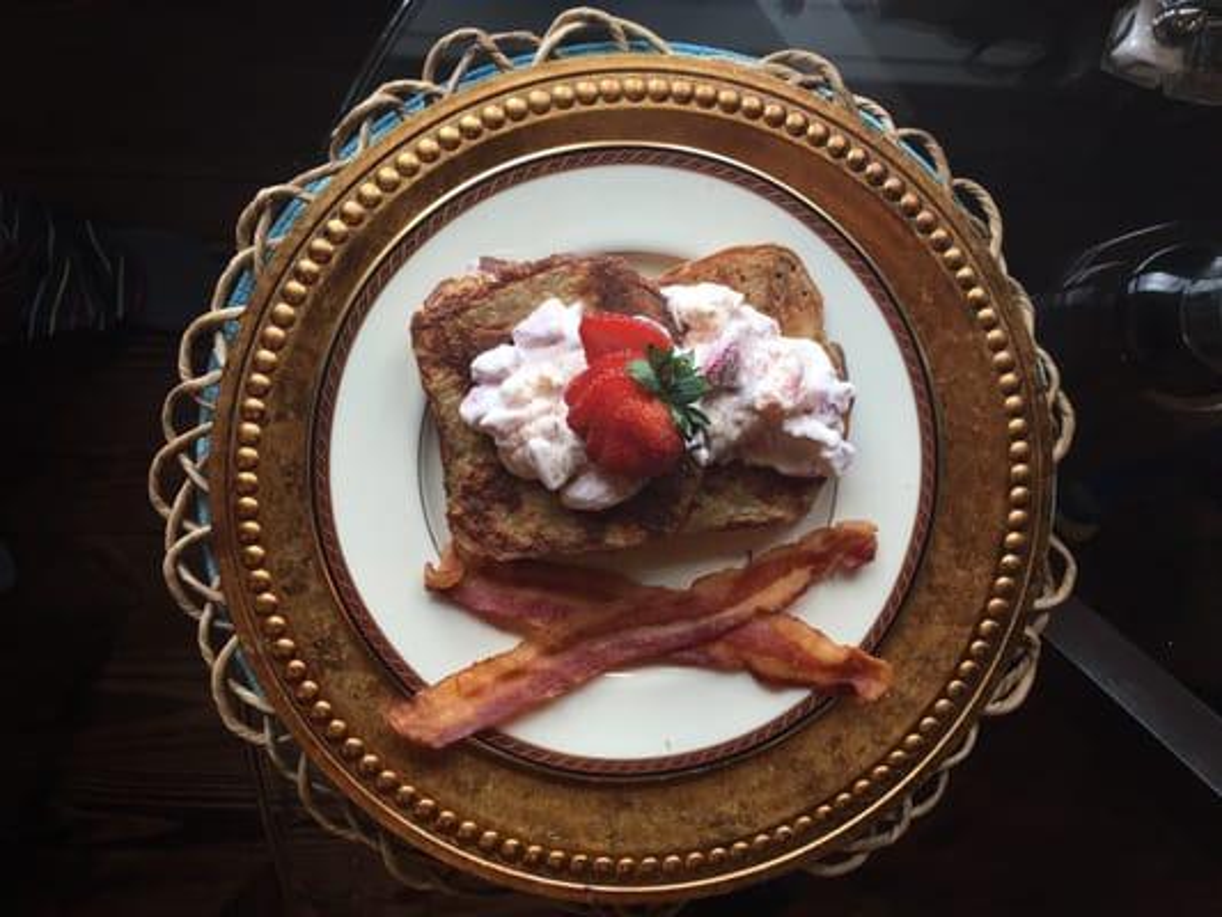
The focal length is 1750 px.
How distant is the sliced strawberry at (620, 335) from the red strawberry at (636, 409) (millimeters)? Leave out the unit. 31
Depth reading at the french toast at (604, 287) (millimeters)? Leave out the unit. 670
Next, the distance between the decorative gold platter at (684, 794) and the white plate at (413, 480). Answer in millimeters. Leave out the unit. 160
What is the Euclidean distance between the surface at (466, 565) and the french toast at (604, 287) (millimeters)? Leave out the unit. 120
So how far away from us is the sliced strawberry at (620, 335) in this picture (millimeters)? Leave out the unit. 646
